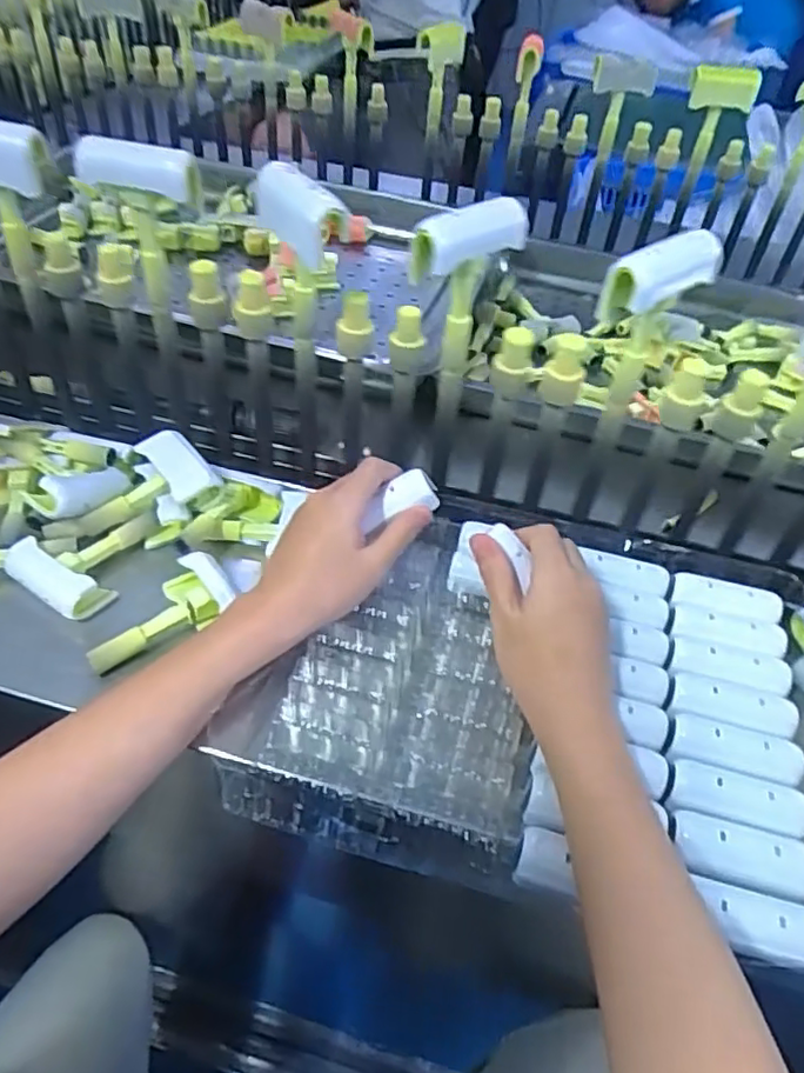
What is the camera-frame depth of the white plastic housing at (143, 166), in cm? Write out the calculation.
Edges: (72, 155), (200, 181)
Physical size across the view ~ 8.0 cm
Apparent size = sqrt((200 - 72)**2 + (181 - 155)**2) = 131 px
Focal length ~ 710 px
Depth = focal length * physical size / apparent size = 710 * 8.0 / 131 = 43.4 cm
